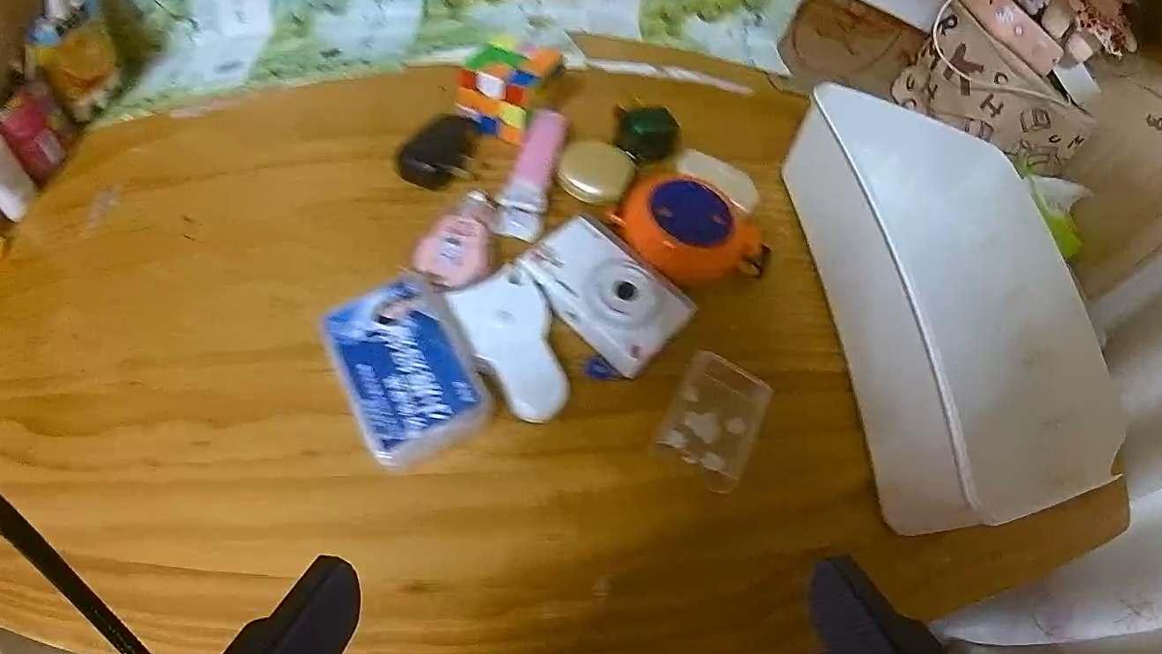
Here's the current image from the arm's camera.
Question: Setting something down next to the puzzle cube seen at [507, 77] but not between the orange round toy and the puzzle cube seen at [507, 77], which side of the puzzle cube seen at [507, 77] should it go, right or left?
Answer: Left.

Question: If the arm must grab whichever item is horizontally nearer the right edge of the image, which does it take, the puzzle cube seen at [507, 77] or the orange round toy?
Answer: The orange round toy.

